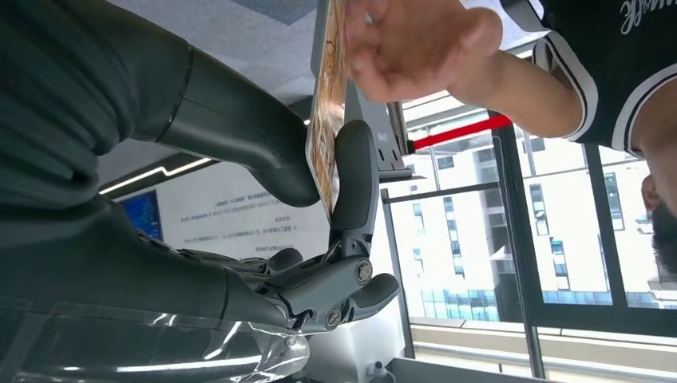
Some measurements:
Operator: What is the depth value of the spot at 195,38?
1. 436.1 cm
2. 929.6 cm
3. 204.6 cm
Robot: 3.
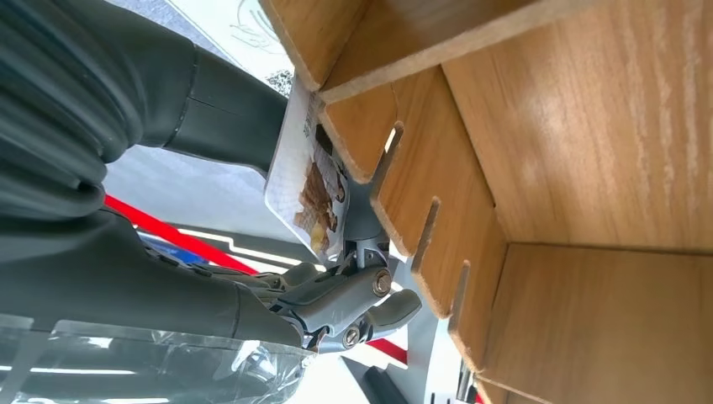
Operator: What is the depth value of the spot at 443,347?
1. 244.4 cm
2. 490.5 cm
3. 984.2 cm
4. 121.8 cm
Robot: 4.
